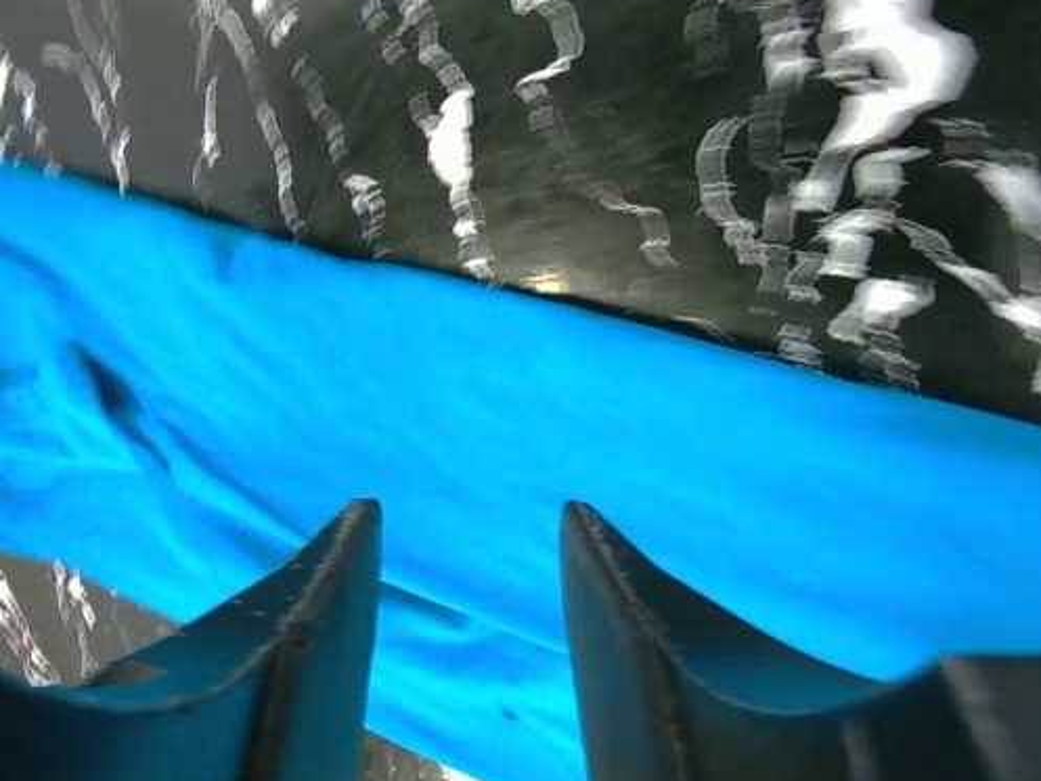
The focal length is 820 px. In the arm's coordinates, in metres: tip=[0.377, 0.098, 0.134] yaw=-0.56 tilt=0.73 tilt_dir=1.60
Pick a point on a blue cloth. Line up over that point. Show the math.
Blue cloth: at (428, 444)
Spot straight below the gripper: (643, 375)
Error right in the image ≈ -0.076 m
Error up in the image ≈ -0.032 m
Image right, in the arm's axes = (cos(yaw), sin(yaw)) = (cos(-0.56), sin(-0.56)) = (0.847, -0.531)
Image up, in the arm's axes = (-sin(yaw), cos(yaw)) = (0.531, 0.847)
Move = error right * image right + error up * image up = -0.076 * (0.847, -0.531) + (-0.032) * (0.531, 0.847) = (-0.081, 0.013) m
New position = tip + move = (0.377, 0.098) + (-0.081, 0.013) = (0.296, 0.111) m
Length of the move = sqrt((-0.081)^2 + 0.013^2) = 0.082 m
Already lined up (within 0.02 m)? 0.082 >= 0.02, so no
